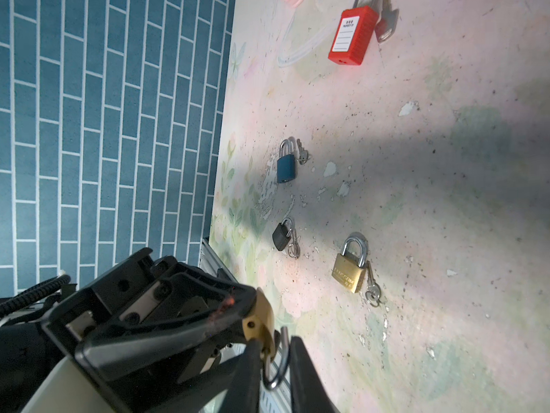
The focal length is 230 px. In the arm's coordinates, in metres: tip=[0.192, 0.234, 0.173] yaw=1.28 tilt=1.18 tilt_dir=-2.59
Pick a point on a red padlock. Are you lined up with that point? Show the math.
Red padlock: pixel (351, 38)
Where the gripper would land if lowered straight down: (455, 311)
Gap right in the image: about -0.048 m
Gap up in the image: about 0.253 m
Image right, in the arm's axes = (cos(yaw), sin(yaw)) = (cos(1.28), sin(1.28)) = (0.287, 0.958)
Image up, in the arm's axes = (-sin(yaw), cos(yaw)) = (-0.958, 0.287)
Move = gap right * image right + gap up * image up = -0.048 * (0.287, 0.958) + 0.253 * (-0.958, 0.287) = (-0.256, 0.027) m
Target = tip + move = (0.192, 0.234) + (-0.256, 0.027) = (-0.064, 0.261) m
Length of the move = sqrt((-0.256)^2 + 0.027^2) = 0.257 m
Lined up (within 0.02 m)? 0.257 >= 0.02, so no
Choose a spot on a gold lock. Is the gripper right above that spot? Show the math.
Gold lock: pixel (349, 270)
Where the gripper would land if lowered straight down: (455, 311)
Gap right in the image: about -0.088 m
Gap up in the image: about 0.027 m
Image right, in the arm's axes = (cos(yaw), sin(yaw)) = (cos(1.28), sin(1.28)) = (0.287, 0.958)
Image up, in the arm's axes = (-sin(yaw), cos(yaw)) = (-0.958, 0.287)
Move = gap right * image right + gap up * image up = -0.088 * (0.287, 0.958) + 0.027 * (-0.958, 0.287) = (-0.051, -0.077) m
Target = tip + move = (0.192, 0.234) + (-0.051, -0.077) = (0.141, 0.157) m
Length of the move = sqrt((-0.051)^2 + (-0.077)^2) = 0.092 m
Lined up (within 0.02 m)? 0.092 >= 0.02, so no
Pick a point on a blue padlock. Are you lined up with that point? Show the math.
Blue padlock: pixel (287, 159)
Where the gripper would land if lowered straight down: (455, 311)
Gap right in the image: about -0.186 m
Gap up in the image: about 0.179 m
Image right, in the arm's axes = (cos(yaw), sin(yaw)) = (cos(1.28), sin(1.28)) = (0.287, 0.958)
Image up, in the arm's axes = (-sin(yaw), cos(yaw)) = (-0.958, 0.287)
Move = gap right * image right + gap up * image up = -0.186 * (0.287, 0.958) + 0.179 * (-0.958, 0.287) = (-0.225, -0.127) m
Target = tip + move = (0.192, 0.234) + (-0.225, -0.127) = (-0.033, 0.107) m
Length of the move = sqrt((-0.225)^2 + (-0.127)^2) = 0.258 m
Lined up (within 0.02 m)? 0.258 >= 0.02, so no
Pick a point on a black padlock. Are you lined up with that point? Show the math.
Black padlock: pixel (282, 233)
Where the gripper would land if lowered straight down: (455, 311)
Gap right in the image: about -0.210 m
Gap up in the image: about 0.077 m
Image right, in the arm's axes = (cos(yaw), sin(yaw)) = (cos(1.28), sin(1.28)) = (0.287, 0.958)
Image up, in the arm's axes = (-sin(yaw), cos(yaw)) = (-0.958, 0.287)
Move = gap right * image right + gap up * image up = -0.210 * (0.287, 0.958) + 0.077 * (-0.958, 0.287) = (-0.134, -0.179) m
Target = tip + move = (0.192, 0.234) + (-0.134, -0.179) = (0.058, 0.055) m
Length of the move = sqrt((-0.134)^2 + (-0.179)^2) = 0.224 m
Lined up (within 0.02 m)? 0.224 >= 0.02, so no
